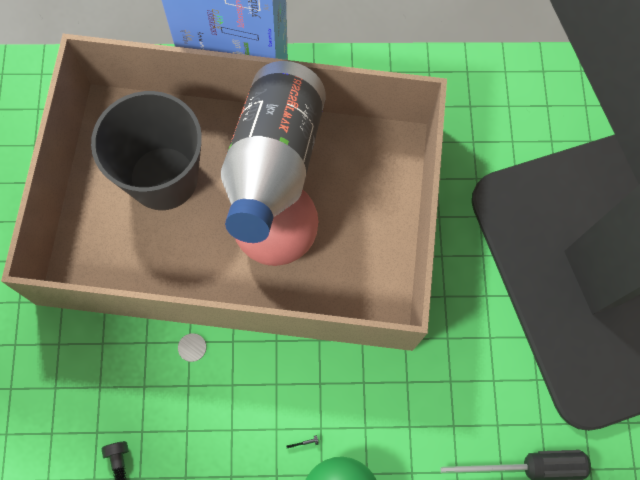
Prompt: Would the coin make it through a 1 cm-wide passage? Answer in JSON.
Response: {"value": false}

Prompt: The bottle: how wide? I need it in cm. Answer in JSON.
Response: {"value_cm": 5.6}

Prompt: Distance of the bottle @ (271, 147) relative to the cup @ (149, 148)? I need it in cm. Answer in JSON.
Response: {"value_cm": 16.3}

